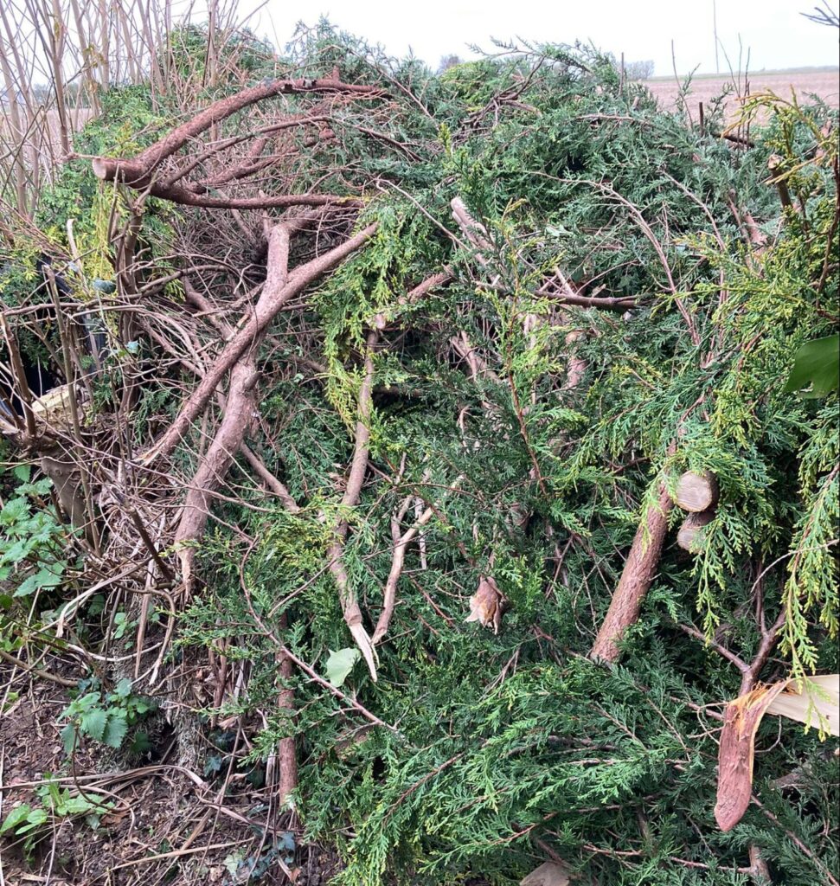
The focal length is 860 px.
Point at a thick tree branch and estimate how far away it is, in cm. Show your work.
Location: (254, 325)
Edges: (144, 464), (373, 224)
Size in pixels = sqrt((373 - 144)^2 + (464 - 224)^2) = 332 px
Physical size: about 77.1 cm
Depth = focal length * physical size / size in pixels = 860 * 77.1 / 332 = 199.7 cm
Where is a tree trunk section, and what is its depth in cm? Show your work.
Location: (633, 580)
Edges: (601, 659), (667, 492)
Size in pixels = sqrt((667 - 601)^2 + (659 - 492)^2) = 180 px
Physical size: about 30.0 cm
Depth = focal length * physical size / size in pixels = 860 * 30.0 / 180 = 143.3 cm
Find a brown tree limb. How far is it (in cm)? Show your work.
Location: (351, 503)
Edges: (369, 332), (372, 677)
Size in pixels = sqrt((372 - 369)^2 + (677 - 332)^2) = 345 px
Physical size: about 70.5 cm
Depth = focal length * physical size / size in pixels = 860 * 70.5 / 345 = 175.7 cm
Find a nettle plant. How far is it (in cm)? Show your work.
Location: (106, 716)
Edges: (60, 718), (156, 709)
Size in pixels = sqrt((156 - 60)^2 + (718 - 709)^2) = 96 px
Physical size: about 20.8 cm
Depth = focal length * physical size / size in pixels = 860 * 20.8 / 96 = 186.3 cm
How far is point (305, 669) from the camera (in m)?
1.684
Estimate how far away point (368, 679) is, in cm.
168.4
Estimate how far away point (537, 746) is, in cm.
138.2
